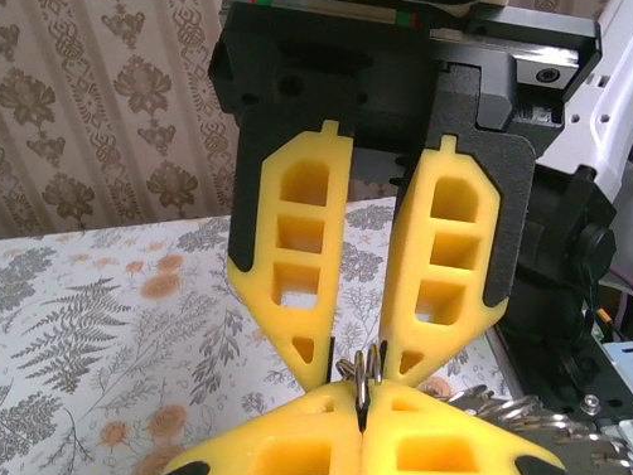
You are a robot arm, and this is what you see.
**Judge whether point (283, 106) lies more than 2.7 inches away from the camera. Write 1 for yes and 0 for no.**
1

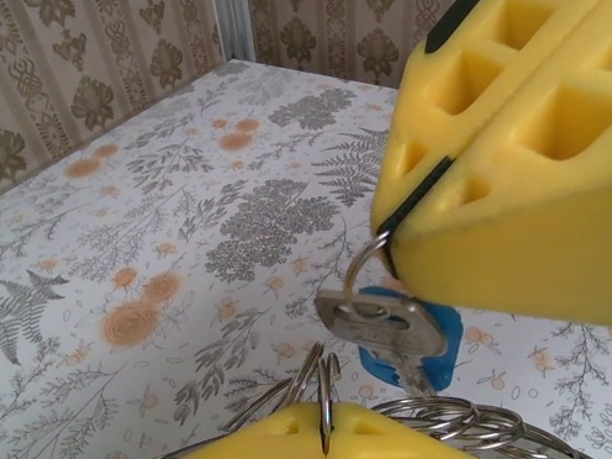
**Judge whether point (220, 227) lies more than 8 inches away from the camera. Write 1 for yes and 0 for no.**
1

